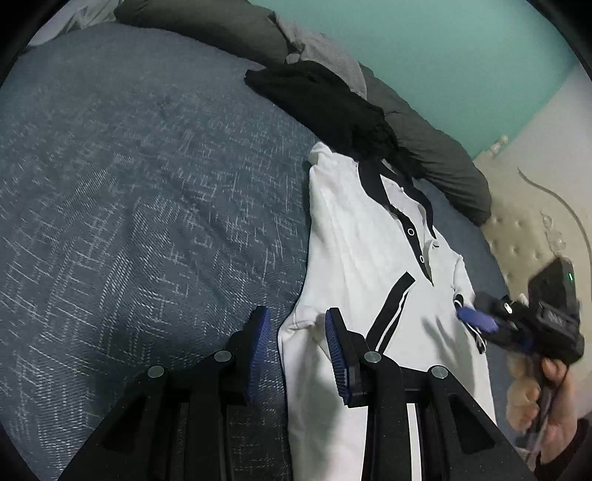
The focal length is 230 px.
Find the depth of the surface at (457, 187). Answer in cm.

77.9 centimeters.

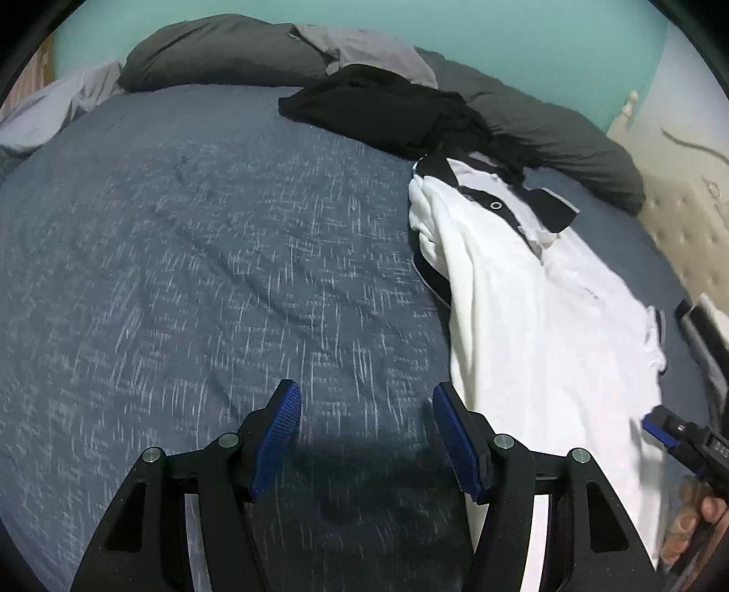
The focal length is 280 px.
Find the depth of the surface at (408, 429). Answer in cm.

13.4 centimeters.

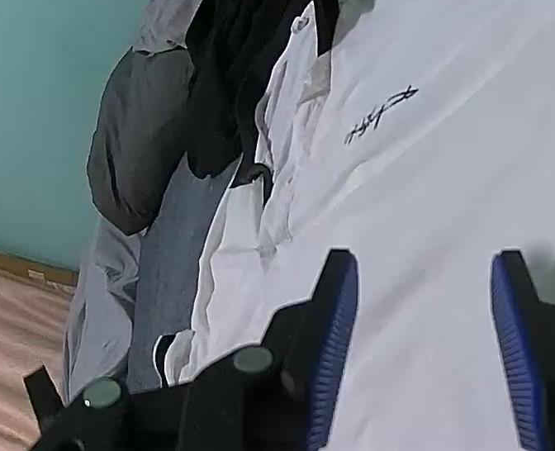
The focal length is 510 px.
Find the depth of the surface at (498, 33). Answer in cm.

17.2 centimeters.

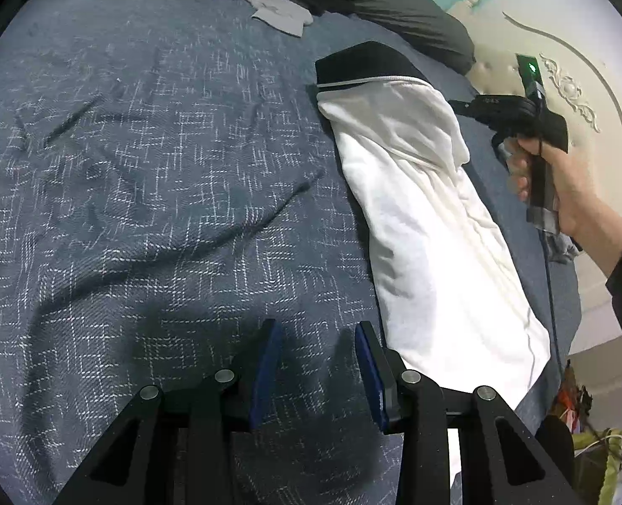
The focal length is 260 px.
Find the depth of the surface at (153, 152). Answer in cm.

14.4 centimeters.

